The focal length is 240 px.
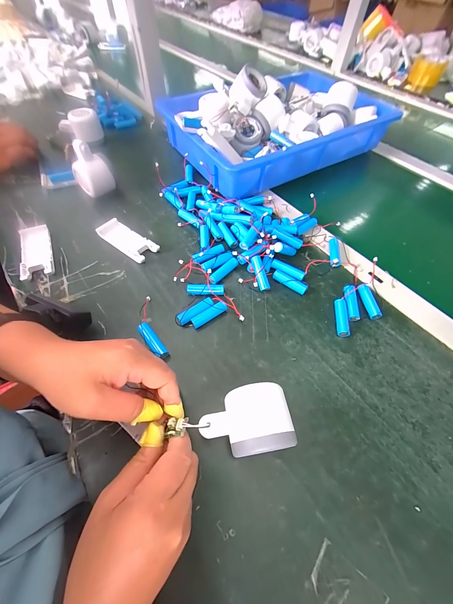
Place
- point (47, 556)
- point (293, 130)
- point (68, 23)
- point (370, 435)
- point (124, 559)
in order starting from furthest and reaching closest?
point (68, 23), point (293, 130), point (370, 435), point (47, 556), point (124, 559)

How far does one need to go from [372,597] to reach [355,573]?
0.054ft

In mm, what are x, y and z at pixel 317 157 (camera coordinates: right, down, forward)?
(168, -268, 451)

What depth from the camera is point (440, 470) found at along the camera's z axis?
0.782 feet

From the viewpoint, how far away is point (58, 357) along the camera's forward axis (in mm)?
197

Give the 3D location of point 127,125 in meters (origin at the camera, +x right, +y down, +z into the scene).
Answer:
(-0.239, -0.427, 0.589)

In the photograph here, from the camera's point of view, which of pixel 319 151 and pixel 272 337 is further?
pixel 319 151

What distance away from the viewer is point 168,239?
396mm

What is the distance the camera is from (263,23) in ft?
3.432

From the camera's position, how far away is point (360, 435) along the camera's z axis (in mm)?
254

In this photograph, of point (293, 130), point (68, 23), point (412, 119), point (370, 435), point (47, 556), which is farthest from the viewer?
point (68, 23)

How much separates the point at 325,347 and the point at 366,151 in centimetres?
48.8

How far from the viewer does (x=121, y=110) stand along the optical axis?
1.929 feet

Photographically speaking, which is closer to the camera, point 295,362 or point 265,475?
point 265,475

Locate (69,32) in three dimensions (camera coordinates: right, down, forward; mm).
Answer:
(-658, -1128, 1017)

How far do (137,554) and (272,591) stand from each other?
12.2 cm

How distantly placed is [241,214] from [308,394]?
0.282 m

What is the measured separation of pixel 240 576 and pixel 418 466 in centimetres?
19.3

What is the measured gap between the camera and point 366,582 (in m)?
0.196

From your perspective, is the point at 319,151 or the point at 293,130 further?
the point at 293,130

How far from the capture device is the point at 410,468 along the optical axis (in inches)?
9.40

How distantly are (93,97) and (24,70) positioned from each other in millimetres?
280

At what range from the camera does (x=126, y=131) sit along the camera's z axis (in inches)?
23.35
